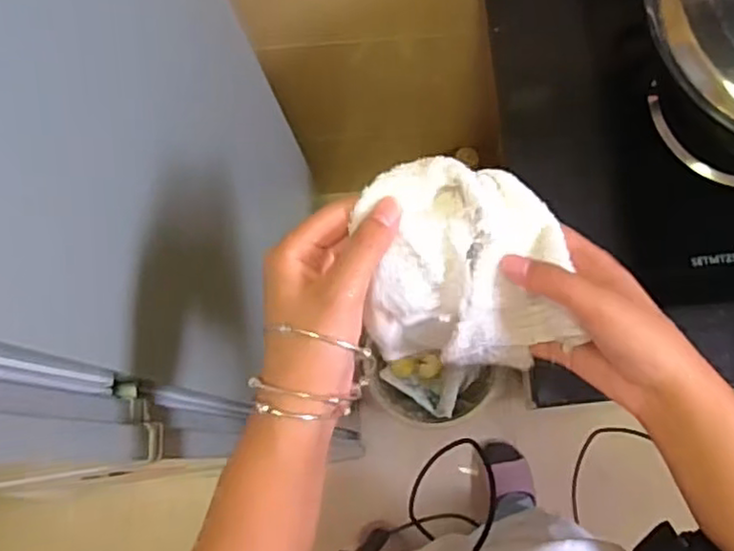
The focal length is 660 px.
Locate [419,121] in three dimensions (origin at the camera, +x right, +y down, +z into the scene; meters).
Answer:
(0.121, -0.328, 1.406)

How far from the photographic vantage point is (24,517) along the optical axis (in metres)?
1.517

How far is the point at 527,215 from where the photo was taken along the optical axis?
39.8cm

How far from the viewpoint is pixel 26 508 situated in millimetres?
1517

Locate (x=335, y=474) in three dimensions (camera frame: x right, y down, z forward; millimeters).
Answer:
(-51, 391, 1338)

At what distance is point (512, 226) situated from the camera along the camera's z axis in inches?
15.74

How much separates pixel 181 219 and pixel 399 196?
0.694ft

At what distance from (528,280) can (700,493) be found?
0.155m

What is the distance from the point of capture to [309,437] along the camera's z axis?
33.5 centimetres

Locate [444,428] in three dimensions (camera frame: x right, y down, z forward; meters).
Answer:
(0.166, 0.310, 1.341)

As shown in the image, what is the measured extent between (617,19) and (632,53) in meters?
0.045

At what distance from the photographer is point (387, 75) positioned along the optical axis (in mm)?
1337

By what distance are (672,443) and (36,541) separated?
4.974 feet

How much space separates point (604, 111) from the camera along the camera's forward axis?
0.743m

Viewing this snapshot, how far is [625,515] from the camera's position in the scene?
0.740m

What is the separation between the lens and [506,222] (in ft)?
1.308

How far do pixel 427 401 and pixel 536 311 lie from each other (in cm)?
78.9
